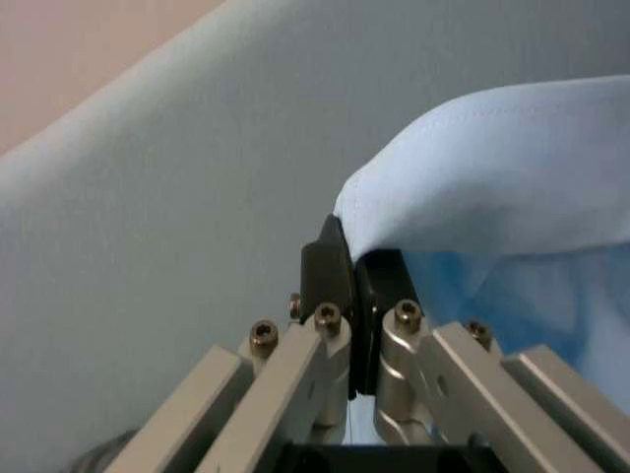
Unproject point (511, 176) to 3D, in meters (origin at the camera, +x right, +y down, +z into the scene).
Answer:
(0.072, -0.017, 0.113)

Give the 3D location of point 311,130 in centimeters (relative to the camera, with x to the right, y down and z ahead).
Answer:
(0.1, -10.4, 40.4)

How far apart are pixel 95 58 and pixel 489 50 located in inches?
20.97

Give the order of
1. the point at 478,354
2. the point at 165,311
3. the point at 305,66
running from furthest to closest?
1. the point at 165,311
2. the point at 305,66
3. the point at 478,354

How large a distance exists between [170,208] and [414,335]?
40.2 cm

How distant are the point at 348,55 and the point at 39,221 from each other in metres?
0.43

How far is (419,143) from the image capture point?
115mm

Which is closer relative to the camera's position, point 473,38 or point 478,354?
point 478,354

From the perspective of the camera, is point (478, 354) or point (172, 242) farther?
point (172, 242)

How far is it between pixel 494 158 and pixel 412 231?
3.4 cm

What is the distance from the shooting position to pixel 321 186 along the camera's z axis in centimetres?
43.1

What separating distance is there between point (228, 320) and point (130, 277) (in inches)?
5.82

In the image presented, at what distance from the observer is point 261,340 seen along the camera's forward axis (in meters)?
0.09

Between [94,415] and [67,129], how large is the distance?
1.192 ft

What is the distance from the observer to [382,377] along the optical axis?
0.325 feet

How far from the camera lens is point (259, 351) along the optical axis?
0.09 m

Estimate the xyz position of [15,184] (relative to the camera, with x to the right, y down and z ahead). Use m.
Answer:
(-0.386, -0.055, 0.414)

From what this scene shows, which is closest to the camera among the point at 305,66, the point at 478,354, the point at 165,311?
the point at 478,354

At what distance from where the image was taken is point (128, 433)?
554 mm

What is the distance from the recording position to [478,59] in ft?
1.27

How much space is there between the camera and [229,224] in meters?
0.44

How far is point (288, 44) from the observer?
1.212ft

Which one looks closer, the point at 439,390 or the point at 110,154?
the point at 439,390
